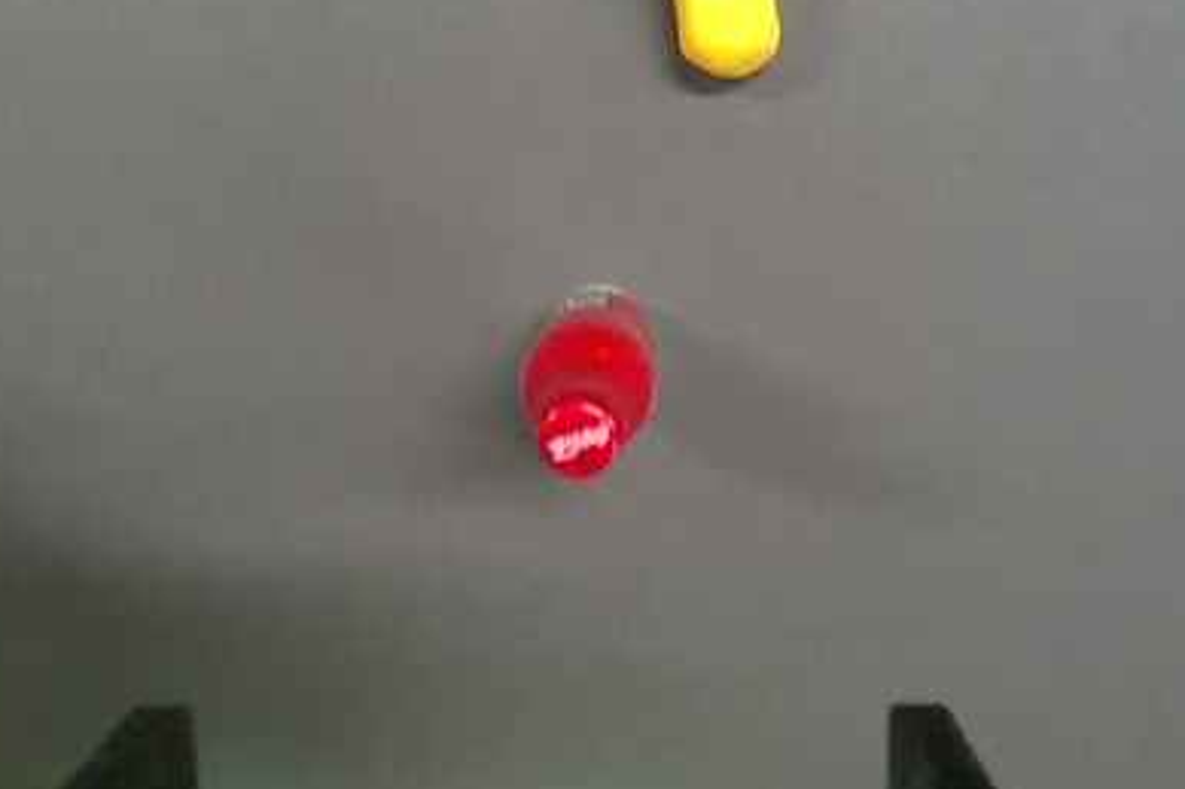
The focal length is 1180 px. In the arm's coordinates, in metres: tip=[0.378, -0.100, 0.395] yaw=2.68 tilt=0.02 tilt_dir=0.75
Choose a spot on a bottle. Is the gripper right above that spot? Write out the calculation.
Bottle: at (592, 385)
Where the gripper would land: (582, 375)
Offset right in the image ≈ 0.004 m
Offset up in the image ≈ -0.003 m
Image right, in the arm's axes = (cos(yaw), sin(yaw)) = (cos(2.68), sin(2.68)) = (-0.895, 0.445)
Image up, in the arm's axes = (-sin(yaw), cos(yaw)) = (-0.445, -0.895)
Move = offset right * image right + offset up * image up = 0.004 * (-0.895, 0.445) + (-0.003) * (-0.445, -0.895) = (-0.002, 0.004) m
New position = tip + move = (0.378, -0.100) + (-0.002, 0.004) = (0.376, -0.096) m
Length of the move = sqrt((-0.002)^2 + 0.004^2) = 0.004 m
Lined up (within 0.02 m)? 0.004 < 0.02, so yes
